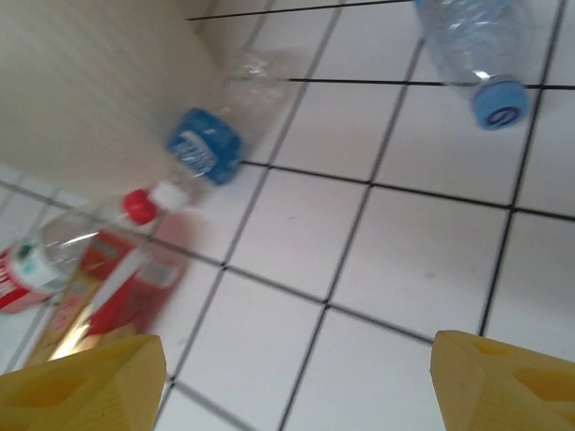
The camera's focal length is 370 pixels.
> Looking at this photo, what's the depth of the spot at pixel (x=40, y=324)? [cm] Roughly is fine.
39 cm
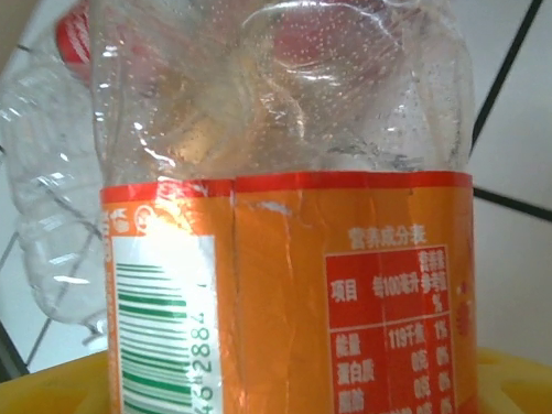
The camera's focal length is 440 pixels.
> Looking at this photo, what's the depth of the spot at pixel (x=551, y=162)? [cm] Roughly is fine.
14 cm
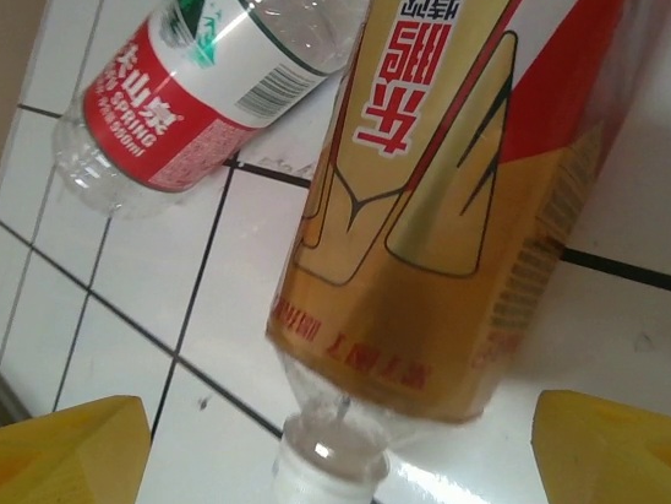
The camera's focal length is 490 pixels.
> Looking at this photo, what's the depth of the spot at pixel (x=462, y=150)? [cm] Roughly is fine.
10 cm
